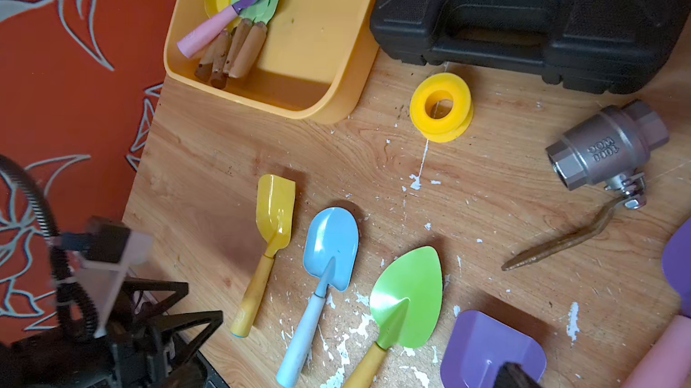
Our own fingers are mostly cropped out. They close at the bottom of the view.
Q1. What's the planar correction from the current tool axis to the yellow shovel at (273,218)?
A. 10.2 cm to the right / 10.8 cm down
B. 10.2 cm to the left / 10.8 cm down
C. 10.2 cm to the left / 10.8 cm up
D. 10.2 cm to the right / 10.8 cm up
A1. B

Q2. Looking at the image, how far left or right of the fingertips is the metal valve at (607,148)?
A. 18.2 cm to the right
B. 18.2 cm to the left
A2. A

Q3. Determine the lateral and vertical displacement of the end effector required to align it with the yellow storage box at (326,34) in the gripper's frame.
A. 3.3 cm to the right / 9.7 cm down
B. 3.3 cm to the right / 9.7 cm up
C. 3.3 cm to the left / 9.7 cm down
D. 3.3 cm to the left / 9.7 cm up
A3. D

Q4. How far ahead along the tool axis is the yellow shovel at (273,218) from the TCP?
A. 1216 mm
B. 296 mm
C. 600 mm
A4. B

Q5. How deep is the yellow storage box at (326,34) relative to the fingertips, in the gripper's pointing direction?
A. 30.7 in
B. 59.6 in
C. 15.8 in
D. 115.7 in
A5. C

